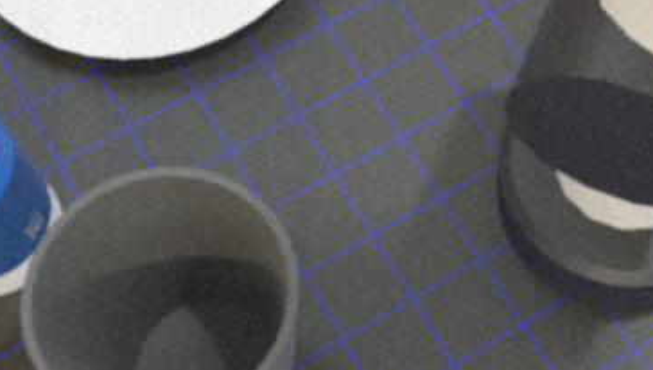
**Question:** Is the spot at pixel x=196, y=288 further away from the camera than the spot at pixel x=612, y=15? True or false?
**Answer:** True.

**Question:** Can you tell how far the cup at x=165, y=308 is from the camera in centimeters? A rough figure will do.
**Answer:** 48

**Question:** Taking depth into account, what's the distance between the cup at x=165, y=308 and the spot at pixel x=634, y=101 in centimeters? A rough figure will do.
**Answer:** 20

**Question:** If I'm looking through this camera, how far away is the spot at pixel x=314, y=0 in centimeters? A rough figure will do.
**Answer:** 54

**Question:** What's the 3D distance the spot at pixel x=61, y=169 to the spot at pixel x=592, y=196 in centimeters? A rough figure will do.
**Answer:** 20

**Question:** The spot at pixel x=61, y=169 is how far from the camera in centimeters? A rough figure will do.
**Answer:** 52

